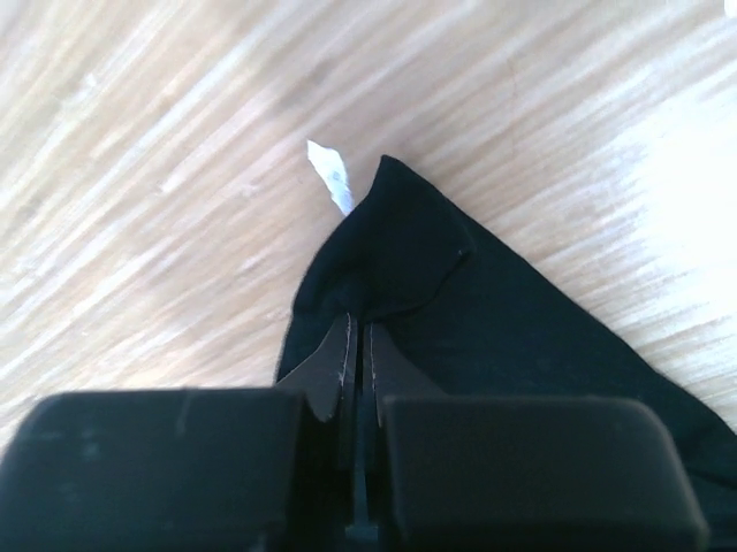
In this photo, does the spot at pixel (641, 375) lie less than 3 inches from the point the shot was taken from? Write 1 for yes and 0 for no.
0
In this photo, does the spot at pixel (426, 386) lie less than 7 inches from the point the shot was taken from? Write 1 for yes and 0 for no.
1
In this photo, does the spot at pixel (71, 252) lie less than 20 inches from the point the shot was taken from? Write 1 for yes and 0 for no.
1
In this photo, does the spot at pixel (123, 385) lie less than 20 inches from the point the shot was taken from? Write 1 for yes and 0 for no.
1
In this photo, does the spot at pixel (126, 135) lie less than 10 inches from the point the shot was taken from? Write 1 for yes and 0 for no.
1
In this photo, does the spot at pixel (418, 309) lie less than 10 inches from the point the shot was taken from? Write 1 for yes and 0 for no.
1
